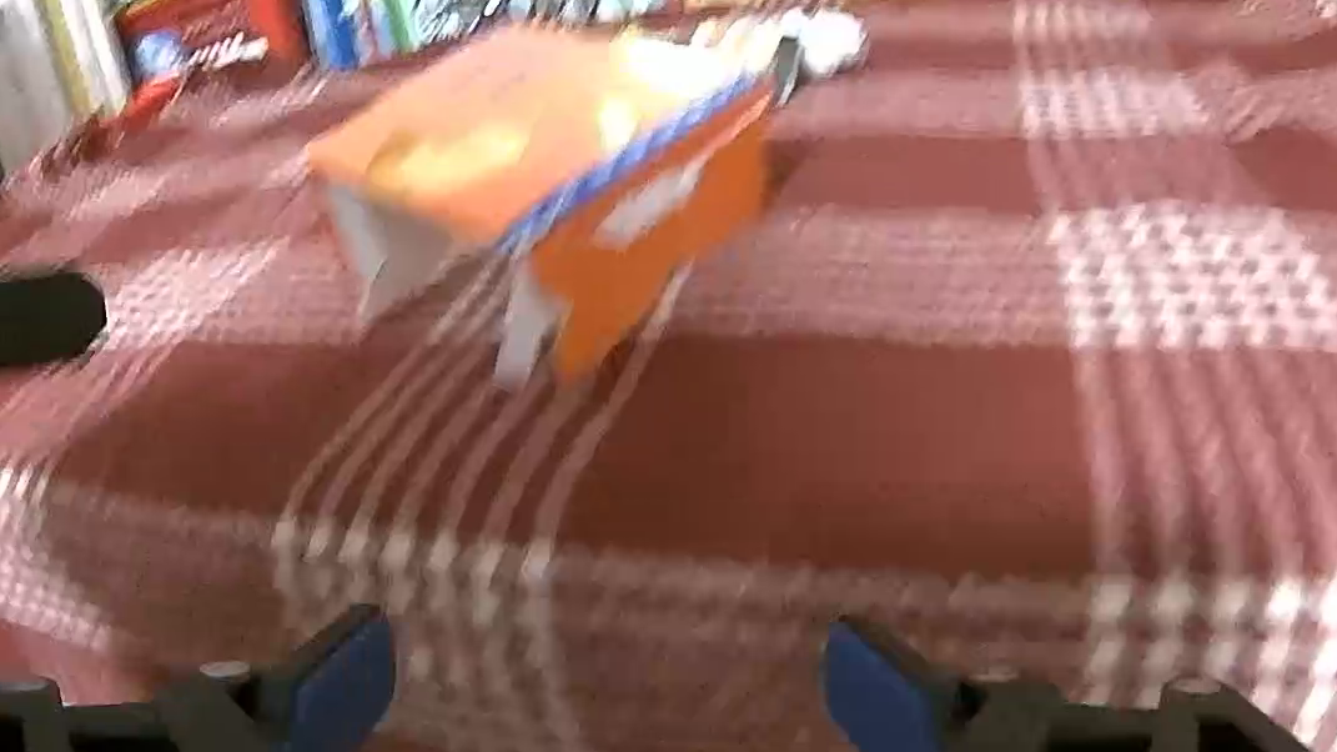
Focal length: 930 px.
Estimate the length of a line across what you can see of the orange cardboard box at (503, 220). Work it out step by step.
Actual size ~ 16.1 cm
Endpoints: (365, 313), (738, 64)
Apparent size = sqrt((738 - 365)**2 + (313 - 64)**2) = 448 px
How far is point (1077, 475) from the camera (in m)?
0.19
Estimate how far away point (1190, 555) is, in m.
0.16
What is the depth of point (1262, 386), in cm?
19.6
